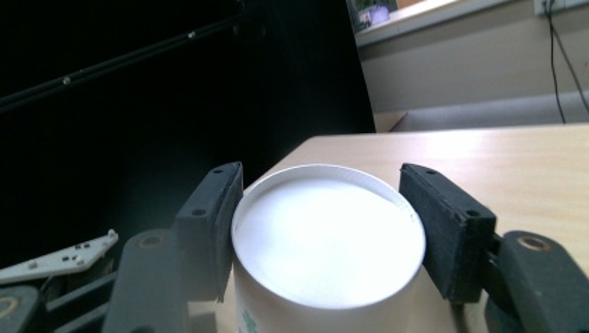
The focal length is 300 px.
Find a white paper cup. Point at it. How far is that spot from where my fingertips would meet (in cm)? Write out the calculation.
Where the fingertips would meet: at (317, 189), depth ≈ 11.2 cm
White paper cup: at (328, 236), depth ≈ 8.6 cm
Forward = object depth − fingertip depth = 8.6 − 11.2 = -2.6 cm
Right of the fingertips ≈ 0.1 cm
Down from the fingertips ≈ 1.2 cm
Total distance = √(forward² + right² + down²) = √((-2.6)² + 0.1² + 1.2²) = 2.9 cm
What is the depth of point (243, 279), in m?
0.077
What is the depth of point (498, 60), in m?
1.327
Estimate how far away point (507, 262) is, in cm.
6.4
